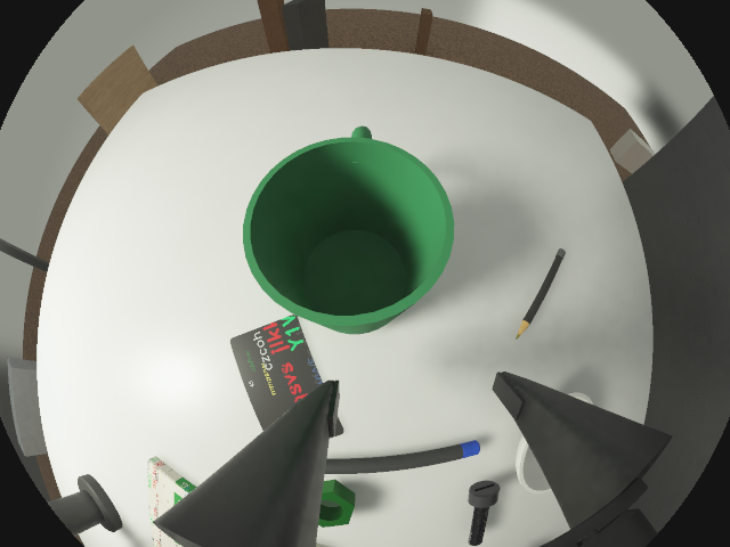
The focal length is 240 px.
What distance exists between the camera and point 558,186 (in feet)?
0.63

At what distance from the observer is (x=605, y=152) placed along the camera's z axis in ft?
0.74

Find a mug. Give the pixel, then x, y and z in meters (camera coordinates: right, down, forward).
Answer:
[348, 233], at (-0.011, -0.028, 0.167)

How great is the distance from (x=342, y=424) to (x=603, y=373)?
24.3 cm

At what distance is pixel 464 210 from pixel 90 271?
1.373 feet

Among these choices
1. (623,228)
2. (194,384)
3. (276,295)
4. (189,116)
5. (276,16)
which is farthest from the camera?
(276,16)

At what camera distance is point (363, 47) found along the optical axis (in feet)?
5.11

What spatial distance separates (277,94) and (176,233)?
197mm

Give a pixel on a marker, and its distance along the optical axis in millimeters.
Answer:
(402, 459), 120 millimeters

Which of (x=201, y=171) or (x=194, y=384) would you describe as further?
(x=201, y=171)

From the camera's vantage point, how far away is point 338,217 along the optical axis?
0.482ft

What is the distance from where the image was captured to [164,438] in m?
0.12

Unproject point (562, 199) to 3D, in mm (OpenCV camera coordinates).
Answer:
(206, -77, 187)

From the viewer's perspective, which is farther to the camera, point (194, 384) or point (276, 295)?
point (194, 384)

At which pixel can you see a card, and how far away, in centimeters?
(276, 368), 14.4 centimeters

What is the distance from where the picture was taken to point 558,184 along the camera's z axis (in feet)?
0.63

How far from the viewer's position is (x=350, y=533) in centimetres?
10.7

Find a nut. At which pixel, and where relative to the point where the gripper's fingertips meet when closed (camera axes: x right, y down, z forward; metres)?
(335, 513), offset (-0.046, 0.110, 0.005)

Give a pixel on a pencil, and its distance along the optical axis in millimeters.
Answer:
(542, 292), 153 millimeters

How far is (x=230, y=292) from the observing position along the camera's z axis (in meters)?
0.16

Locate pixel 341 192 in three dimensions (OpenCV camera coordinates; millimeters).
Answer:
(-12, -43, 123)

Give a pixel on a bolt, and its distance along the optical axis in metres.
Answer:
[481,499], 0.099 metres

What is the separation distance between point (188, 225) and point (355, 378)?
18.8 centimetres
